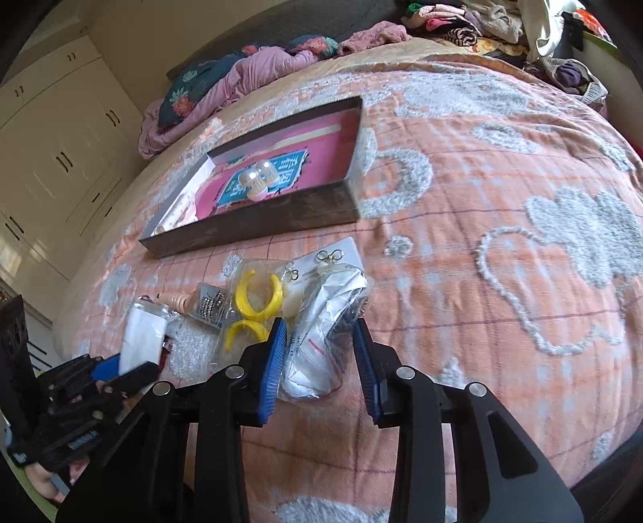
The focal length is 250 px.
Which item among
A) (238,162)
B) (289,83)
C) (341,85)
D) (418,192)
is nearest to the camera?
(418,192)

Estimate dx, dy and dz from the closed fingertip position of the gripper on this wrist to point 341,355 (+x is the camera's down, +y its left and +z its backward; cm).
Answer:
(1.0, -1.0, 1.0)

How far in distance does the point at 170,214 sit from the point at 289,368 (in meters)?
0.263

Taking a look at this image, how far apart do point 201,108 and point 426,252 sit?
1.615m

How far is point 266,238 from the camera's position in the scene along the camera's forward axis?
220mm

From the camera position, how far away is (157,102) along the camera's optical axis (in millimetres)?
1213

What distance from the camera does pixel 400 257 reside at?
155 millimetres

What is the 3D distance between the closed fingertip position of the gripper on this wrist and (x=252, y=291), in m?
0.065

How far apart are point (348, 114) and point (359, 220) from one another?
21.6cm

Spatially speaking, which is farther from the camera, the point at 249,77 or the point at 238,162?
the point at 249,77

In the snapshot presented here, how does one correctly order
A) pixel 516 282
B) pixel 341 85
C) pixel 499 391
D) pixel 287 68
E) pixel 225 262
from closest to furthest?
pixel 499 391
pixel 516 282
pixel 225 262
pixel 341 85
pixel 287 68

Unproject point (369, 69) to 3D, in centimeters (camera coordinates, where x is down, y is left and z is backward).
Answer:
(-53.8, -13.9, -51.6)

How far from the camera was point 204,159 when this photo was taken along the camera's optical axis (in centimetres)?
39.7

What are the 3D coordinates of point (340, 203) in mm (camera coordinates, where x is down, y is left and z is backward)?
(-44, -15, -177)

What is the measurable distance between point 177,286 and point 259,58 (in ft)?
4.873

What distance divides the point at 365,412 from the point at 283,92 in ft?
3.034

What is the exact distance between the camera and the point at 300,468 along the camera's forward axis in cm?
10.4

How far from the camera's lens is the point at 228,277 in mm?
211

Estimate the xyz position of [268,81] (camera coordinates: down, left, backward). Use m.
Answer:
(-1.064, 0.300, -1.130)

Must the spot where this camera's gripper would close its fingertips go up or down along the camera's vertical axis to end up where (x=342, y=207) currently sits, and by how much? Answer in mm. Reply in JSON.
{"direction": "up", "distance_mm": 79}

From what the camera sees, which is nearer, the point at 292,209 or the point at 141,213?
the point at 292,209

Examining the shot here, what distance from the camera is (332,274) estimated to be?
0.437 ft

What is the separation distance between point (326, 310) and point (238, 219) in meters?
0.129

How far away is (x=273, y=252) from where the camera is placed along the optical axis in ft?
0.677

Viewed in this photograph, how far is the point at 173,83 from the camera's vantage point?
1068 mm

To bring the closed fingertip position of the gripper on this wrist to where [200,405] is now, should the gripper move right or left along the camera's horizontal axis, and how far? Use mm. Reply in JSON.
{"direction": "left", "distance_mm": 37}
